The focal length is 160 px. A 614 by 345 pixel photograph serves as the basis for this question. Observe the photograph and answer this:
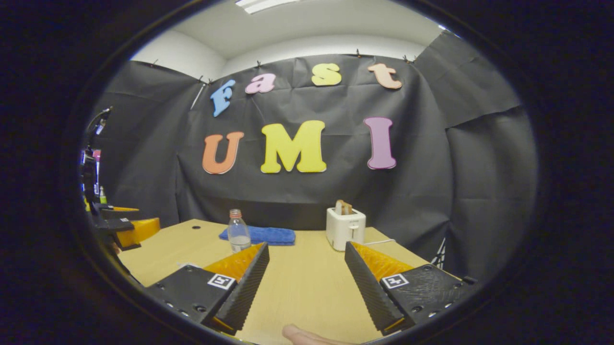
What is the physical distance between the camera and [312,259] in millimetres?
476

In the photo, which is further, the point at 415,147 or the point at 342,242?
the point at 415,147

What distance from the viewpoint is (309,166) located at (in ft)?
2.606

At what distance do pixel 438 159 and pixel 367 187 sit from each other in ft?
1.461

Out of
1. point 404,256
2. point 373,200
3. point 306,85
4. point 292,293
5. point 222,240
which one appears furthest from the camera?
point 306,85

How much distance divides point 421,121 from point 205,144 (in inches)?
57.39

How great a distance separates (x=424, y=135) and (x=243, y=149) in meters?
1.063

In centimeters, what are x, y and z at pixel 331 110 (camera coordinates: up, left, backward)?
(42.9, -13.6, -81.4)

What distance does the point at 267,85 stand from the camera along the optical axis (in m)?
0.921

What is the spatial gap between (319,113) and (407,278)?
2.969 ft

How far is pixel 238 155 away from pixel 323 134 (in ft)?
1.768

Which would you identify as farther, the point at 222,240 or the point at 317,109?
the point at 317,109

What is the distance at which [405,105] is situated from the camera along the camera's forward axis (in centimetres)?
67.6

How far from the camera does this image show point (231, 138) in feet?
3.056

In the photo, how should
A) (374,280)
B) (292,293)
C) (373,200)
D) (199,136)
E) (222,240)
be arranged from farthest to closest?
(199,136) → (373,200) → (222,240) → (292,293) → (374,280)

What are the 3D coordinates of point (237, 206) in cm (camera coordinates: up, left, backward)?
(-20.7, 42.4, -85.1)

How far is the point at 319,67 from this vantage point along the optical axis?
86.5 cm

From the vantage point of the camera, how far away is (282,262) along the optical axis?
447 mm

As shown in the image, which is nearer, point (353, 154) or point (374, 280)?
point (374, 280)

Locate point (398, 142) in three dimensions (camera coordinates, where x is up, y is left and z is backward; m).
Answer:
(0.200, -0.467, -0.688)

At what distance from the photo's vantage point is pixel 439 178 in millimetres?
589

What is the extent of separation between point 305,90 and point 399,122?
2.012ft

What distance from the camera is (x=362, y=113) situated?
2.501 ft
